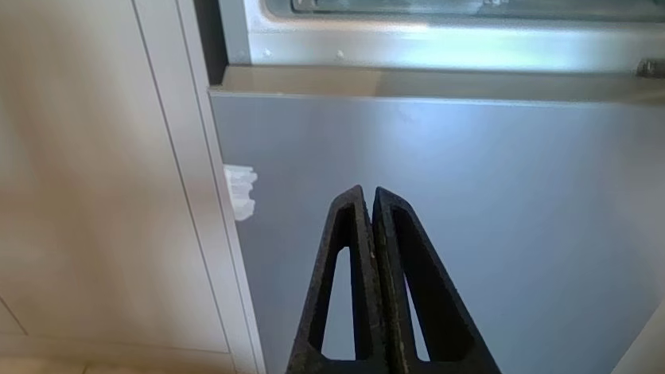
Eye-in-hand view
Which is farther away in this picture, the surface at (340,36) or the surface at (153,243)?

The surface at (153,243)

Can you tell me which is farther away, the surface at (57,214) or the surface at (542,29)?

The surface at (57,214)

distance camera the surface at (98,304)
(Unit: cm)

101.1 cm

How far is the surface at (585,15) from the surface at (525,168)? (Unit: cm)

18.0 cm

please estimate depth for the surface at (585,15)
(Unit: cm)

60.0 cm

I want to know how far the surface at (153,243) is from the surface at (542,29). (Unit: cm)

66.7 cm

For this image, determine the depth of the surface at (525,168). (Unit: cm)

62.1 cm

